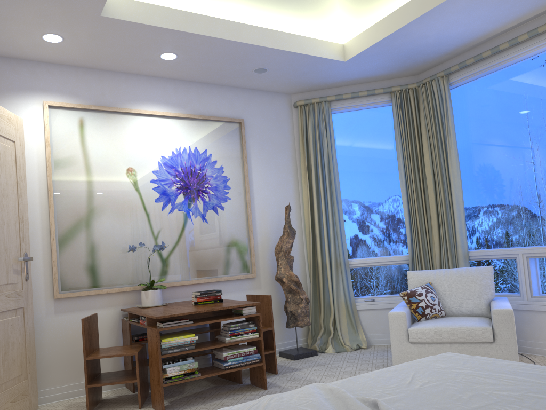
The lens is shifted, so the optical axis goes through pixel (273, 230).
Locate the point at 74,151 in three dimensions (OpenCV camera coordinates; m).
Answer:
(-1.51, -0.60, 3.60)

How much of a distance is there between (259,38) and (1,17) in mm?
1710

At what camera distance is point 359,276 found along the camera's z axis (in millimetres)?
4525

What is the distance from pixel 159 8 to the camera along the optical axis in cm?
318

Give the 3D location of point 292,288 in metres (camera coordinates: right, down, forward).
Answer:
(0.17, 0.51, 4.21)

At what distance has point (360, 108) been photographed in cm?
460

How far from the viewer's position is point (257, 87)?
175 inches

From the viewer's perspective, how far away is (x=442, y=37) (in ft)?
12.1

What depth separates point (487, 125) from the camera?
13.0ft

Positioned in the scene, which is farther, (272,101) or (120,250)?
(272,101)

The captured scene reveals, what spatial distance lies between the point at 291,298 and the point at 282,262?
1.09 feet

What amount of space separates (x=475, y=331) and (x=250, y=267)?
197 centimetres

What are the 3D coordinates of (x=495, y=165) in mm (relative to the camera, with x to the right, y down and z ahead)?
(1842, -538, 3906)

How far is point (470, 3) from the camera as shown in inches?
126

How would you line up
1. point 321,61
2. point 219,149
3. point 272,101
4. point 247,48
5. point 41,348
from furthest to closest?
point 272,101, point 219,149, point 321,61, point 247,48, point 41,348

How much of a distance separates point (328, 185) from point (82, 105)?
224cm

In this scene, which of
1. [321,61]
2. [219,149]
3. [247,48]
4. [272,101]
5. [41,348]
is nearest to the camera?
[41,348]

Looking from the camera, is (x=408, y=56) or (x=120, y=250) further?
(x=408, y=56)

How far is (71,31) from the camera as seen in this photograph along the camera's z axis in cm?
313

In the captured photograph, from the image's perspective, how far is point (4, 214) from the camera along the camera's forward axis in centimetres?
297

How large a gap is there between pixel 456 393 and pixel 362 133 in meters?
3.70

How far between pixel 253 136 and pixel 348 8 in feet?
4.47
